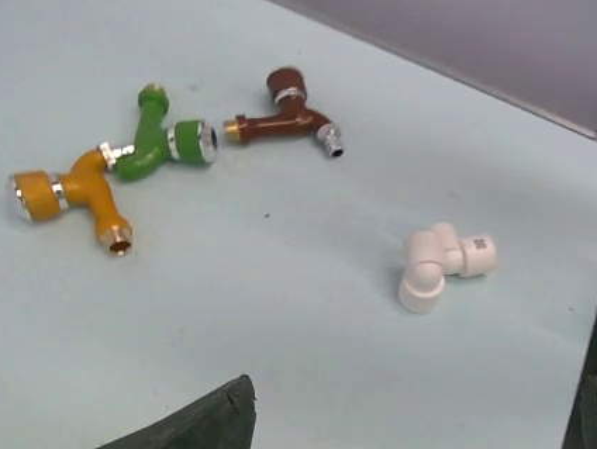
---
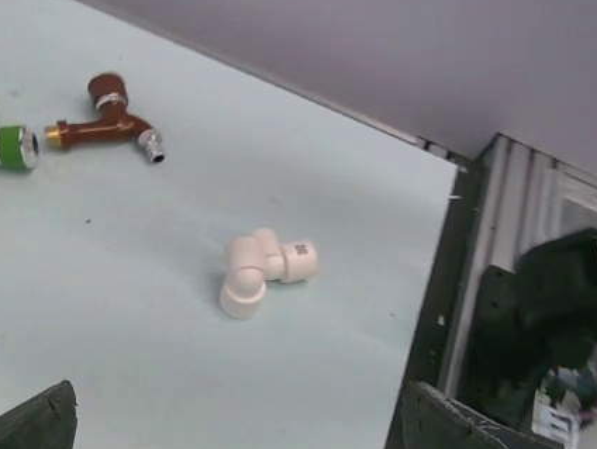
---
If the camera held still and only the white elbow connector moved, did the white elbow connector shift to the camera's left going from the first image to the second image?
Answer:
yes
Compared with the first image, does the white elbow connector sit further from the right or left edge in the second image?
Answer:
right
